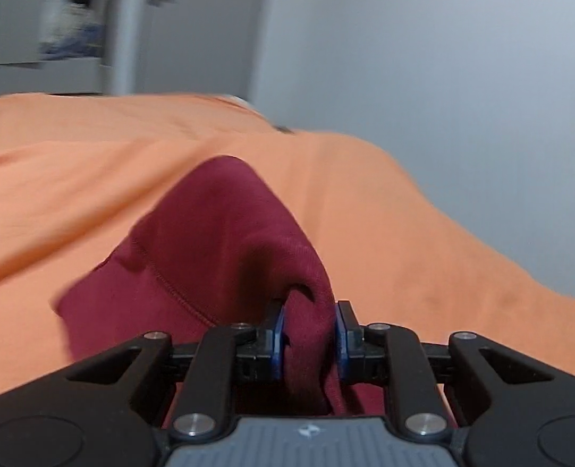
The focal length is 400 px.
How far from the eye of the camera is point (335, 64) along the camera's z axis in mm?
2374

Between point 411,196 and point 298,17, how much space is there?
246.8 centimetres

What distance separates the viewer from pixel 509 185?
4.603ft

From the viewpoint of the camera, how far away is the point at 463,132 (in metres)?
1.578

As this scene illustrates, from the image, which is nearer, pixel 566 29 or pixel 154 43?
pixel 566 29

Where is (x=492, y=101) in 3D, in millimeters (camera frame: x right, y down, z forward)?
(834, -535, 1411)

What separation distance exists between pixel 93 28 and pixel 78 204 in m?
2.297

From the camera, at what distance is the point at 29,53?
1.967 meters

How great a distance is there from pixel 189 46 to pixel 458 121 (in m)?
1.846

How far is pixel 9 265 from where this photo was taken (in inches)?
13.76

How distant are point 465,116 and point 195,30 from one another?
1858 mm

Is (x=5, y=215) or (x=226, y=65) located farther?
(x=226, y=65)

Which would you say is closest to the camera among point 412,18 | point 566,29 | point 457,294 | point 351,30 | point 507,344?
point 507,344

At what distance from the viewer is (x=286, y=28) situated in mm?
2627

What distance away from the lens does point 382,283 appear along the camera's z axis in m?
0.454

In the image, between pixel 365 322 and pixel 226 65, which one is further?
pixel 226 65

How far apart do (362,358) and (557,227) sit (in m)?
1.473

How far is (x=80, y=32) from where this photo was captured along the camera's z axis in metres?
2.075

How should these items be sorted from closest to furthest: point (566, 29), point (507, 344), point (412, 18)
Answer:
point (507, 344) → point (566, 29) → point (412, 18)

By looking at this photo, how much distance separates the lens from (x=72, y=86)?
221.4cm

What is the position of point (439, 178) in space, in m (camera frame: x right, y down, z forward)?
(0.706, -0.252, 1.754)

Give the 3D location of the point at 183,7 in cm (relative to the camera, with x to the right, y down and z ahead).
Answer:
(-71.6, -148.9, 228.4)

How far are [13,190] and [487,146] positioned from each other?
1.610m
